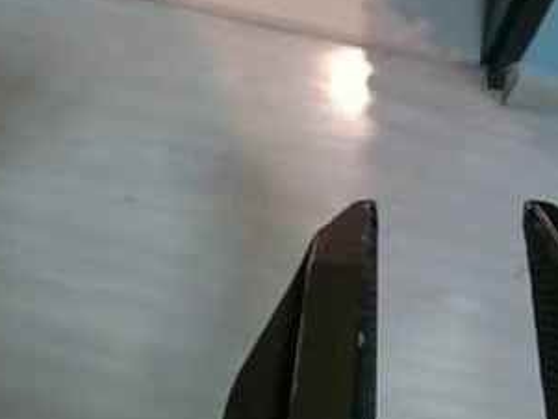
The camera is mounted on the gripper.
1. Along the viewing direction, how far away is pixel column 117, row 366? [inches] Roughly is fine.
Maybe 34 in.
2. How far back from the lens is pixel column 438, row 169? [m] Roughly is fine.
0.90 m or so.
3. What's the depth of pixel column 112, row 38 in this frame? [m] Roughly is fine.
Pixel column 112, row 38 sits about 0.96 m away.
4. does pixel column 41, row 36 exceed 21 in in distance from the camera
Yes.
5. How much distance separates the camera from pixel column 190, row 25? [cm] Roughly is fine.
Depth: 97 cm.
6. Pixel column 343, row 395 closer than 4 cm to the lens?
No.
